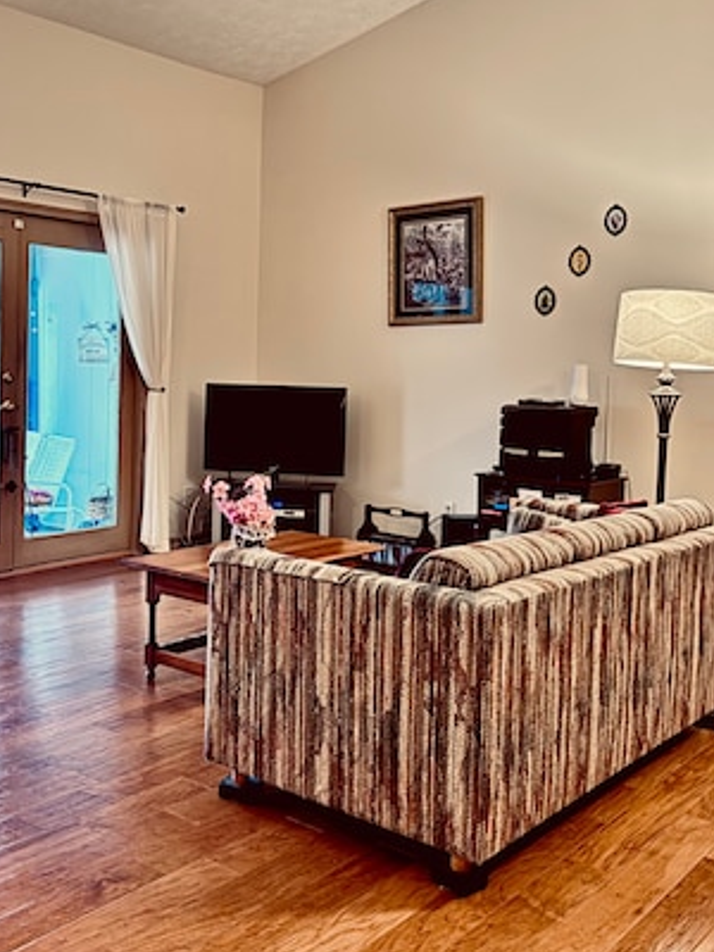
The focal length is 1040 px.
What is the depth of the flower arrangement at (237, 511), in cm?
388.3
